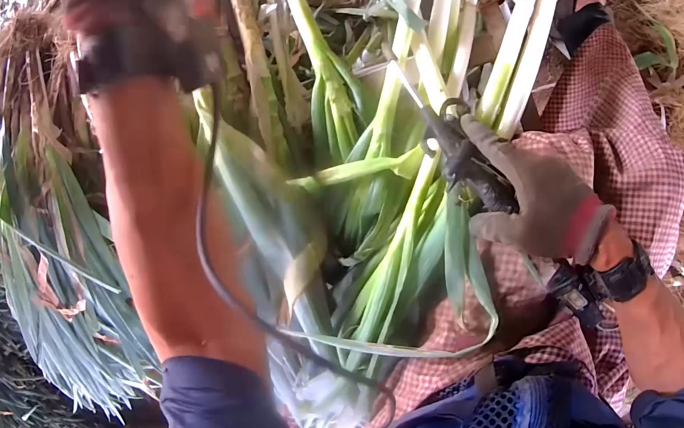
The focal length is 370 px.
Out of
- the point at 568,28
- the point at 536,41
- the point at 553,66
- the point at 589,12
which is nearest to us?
the point at 536,41

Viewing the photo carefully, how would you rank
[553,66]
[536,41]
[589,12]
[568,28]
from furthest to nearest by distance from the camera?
1. [553,66]
2. [568,28]
3. [589,12]
4. [536,41]

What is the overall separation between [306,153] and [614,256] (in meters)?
0.405

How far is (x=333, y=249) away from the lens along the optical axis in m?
0.525

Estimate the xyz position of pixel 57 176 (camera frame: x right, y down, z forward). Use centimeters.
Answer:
(-52.3, -4.9, 51.7)

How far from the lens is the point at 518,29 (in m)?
0.380

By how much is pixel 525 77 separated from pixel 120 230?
17.55 inches

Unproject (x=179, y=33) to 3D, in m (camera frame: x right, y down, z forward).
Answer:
(-0.091, -0.097, 0.169)

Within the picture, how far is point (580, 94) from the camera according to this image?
51.3 cm

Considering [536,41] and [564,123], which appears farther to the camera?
[564,123]

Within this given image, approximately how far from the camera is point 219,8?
0.459 m

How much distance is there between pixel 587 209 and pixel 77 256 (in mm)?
728

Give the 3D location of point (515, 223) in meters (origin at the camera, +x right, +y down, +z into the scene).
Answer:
(0.146, 0.011, 0.284)

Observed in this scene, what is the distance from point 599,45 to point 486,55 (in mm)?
296

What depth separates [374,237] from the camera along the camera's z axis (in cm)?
46.0

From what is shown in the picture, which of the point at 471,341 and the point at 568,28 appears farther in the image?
the point at 568,28

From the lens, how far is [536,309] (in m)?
0.380

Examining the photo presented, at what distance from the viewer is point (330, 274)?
53.3 centimetres

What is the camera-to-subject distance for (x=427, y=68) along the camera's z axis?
0.397m

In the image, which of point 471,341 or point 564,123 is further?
point 564,123

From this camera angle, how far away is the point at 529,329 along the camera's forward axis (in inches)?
15.06

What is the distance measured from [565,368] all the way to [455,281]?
0.566 ft

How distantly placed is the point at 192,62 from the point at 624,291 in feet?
1.208
